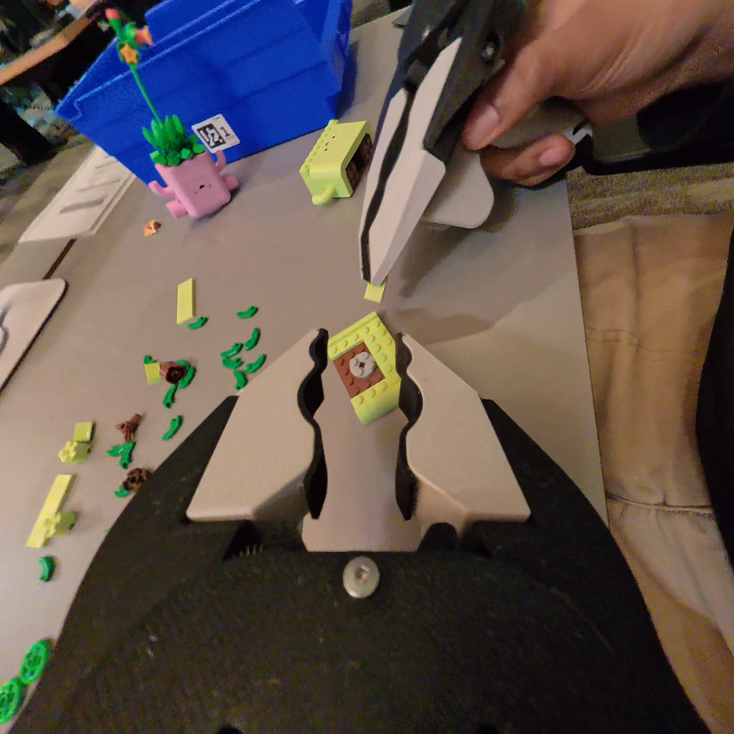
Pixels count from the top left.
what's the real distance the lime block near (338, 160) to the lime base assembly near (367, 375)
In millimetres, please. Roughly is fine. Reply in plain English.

Estimated: 186 millimeters.

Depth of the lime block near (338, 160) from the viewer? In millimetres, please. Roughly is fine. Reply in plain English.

Looks like 250 millimeters.

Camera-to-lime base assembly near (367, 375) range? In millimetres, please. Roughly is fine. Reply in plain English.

Roughly 184 millimeters.

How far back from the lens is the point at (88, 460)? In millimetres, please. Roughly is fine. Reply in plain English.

Its depth is about 238 millimeters.

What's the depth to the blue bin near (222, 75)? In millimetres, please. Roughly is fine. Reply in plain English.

288 millimeters from the camera.

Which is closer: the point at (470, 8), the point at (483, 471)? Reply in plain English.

The point at (483, 471), I think.

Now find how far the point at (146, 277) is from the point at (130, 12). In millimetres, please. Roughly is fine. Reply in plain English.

The distance is about 2218 millimeters.

